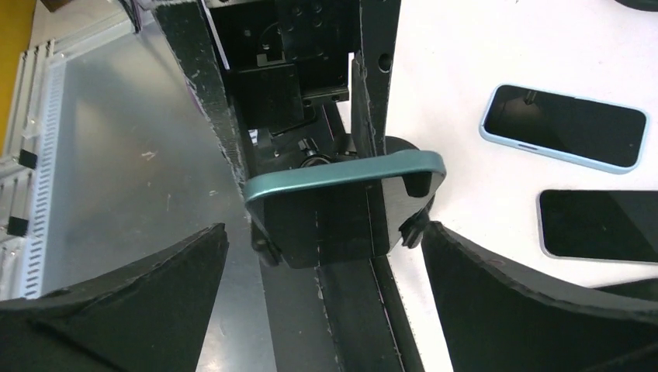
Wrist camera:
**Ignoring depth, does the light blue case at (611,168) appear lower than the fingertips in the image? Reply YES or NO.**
NO.

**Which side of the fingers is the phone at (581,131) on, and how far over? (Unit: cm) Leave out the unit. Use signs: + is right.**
27

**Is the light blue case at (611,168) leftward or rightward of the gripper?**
right

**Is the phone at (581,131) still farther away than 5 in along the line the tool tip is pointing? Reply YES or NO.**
YES.

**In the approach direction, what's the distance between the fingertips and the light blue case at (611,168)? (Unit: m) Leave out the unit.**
0.15

